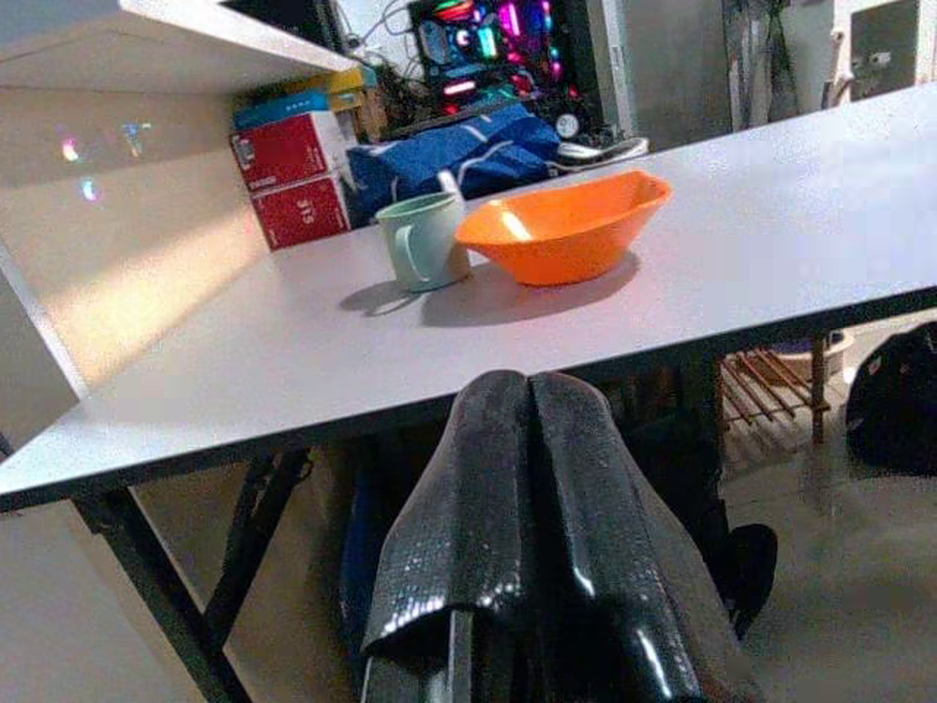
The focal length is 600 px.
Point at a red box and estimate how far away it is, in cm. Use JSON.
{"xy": [308, 211], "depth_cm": 106.0}
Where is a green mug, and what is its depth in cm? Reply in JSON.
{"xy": [420, 226], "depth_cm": 55.8}
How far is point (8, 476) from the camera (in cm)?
42.9
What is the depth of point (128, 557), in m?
0.477
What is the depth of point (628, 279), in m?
0.480
